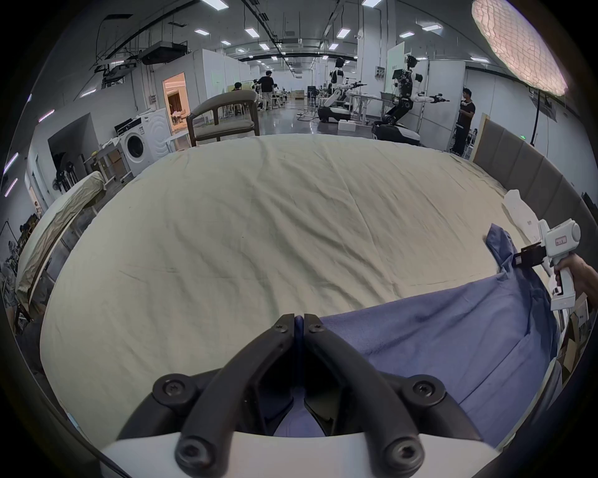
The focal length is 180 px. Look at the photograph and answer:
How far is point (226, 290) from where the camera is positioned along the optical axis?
0.699 ft

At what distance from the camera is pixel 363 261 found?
242 mm

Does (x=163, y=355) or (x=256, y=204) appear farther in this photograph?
(x=256, y=204)

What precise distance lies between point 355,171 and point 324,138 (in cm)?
36.9

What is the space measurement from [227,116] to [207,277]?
7099 millimetres

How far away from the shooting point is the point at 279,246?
0.861ft

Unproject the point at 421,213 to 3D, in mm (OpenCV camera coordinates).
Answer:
(266, -58, 324)

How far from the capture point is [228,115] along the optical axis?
5164mm

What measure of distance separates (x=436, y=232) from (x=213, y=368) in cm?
42.2

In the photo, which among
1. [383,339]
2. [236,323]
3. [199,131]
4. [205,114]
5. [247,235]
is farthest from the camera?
[205,114]

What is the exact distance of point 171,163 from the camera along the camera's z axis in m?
0.604

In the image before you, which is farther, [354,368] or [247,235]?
[247,235]

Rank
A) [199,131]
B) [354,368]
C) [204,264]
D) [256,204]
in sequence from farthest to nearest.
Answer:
1. [199,131]
2. [256,204]
3. [204,264]
4. [354,368]

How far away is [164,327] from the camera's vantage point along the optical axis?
0.555 feet

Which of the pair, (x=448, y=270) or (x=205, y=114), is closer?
(x=448, y=270)

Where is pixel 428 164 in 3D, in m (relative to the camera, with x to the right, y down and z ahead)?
(0.524, -0.304, 0.553)

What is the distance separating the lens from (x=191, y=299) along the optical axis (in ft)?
0.661

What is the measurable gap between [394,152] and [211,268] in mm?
764

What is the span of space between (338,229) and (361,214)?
66 millimetres

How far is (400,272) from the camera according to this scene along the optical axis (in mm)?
227

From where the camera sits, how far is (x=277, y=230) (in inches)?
11.27

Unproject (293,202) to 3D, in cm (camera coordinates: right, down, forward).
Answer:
(-1.1, -7.2, 34.0)

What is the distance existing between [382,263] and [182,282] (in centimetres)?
29.5
